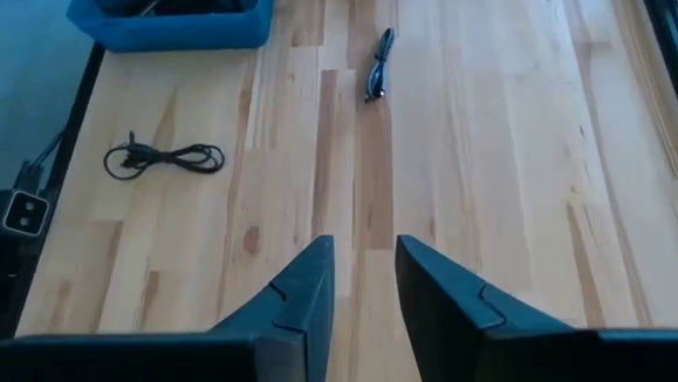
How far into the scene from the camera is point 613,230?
15.26 inches

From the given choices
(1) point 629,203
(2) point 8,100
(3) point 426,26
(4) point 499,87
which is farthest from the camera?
(2) point 8,100

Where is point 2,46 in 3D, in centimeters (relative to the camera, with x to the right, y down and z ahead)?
(-167.9, -72.3, 183.8)

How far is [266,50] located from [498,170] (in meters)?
0.336

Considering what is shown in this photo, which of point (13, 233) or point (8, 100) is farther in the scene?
point (8, 100)

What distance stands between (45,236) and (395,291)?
41.5 centimetres

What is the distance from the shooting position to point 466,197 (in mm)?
414

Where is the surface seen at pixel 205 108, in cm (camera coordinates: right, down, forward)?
(-17.4, -10.8, 48.9)

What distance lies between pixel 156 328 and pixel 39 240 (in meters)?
0.186

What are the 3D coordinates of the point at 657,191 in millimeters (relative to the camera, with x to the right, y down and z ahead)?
(334, 0, 397)

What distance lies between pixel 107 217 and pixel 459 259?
1.335 ft

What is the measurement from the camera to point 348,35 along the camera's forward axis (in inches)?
20.04

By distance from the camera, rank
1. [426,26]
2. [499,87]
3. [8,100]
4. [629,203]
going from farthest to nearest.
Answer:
[8,100] → [426,26] → [499,87] → [629,203]

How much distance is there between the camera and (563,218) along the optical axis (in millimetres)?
397

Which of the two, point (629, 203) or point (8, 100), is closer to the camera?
point (629, 203)

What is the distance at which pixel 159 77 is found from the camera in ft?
1.688

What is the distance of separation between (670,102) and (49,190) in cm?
74.4

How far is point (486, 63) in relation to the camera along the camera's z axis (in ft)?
1.549

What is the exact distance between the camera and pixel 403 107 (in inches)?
18.16

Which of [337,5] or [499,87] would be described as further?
[337,5]

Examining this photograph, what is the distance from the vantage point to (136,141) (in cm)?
48.0

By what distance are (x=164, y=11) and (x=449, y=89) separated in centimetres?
40.2

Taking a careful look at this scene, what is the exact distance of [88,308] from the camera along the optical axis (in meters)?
0.410
